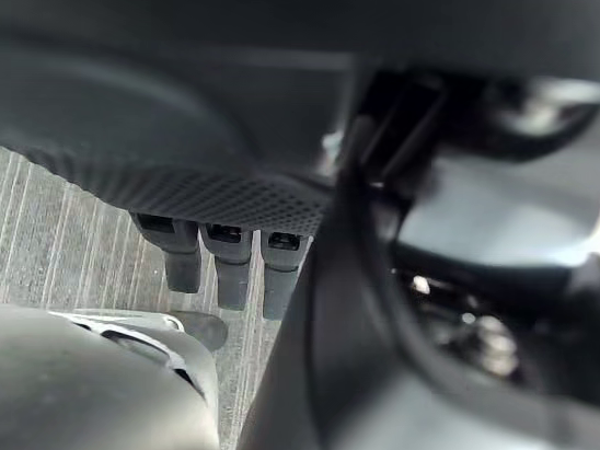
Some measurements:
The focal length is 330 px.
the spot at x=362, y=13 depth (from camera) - 43 millimetres
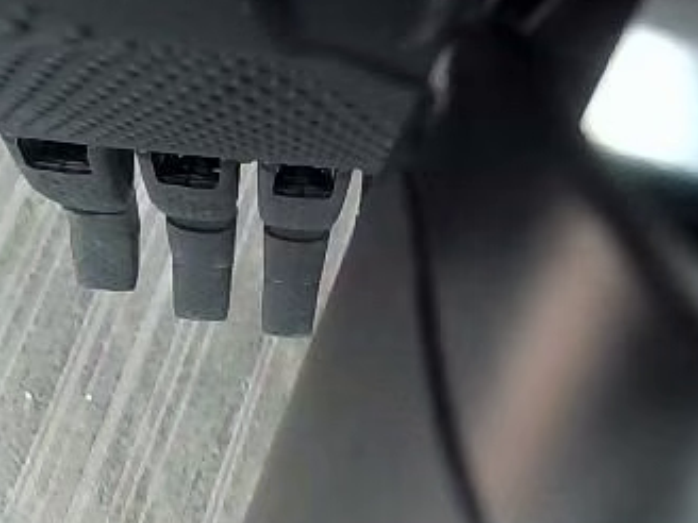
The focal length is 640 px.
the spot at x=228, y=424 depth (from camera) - 425 millimetres
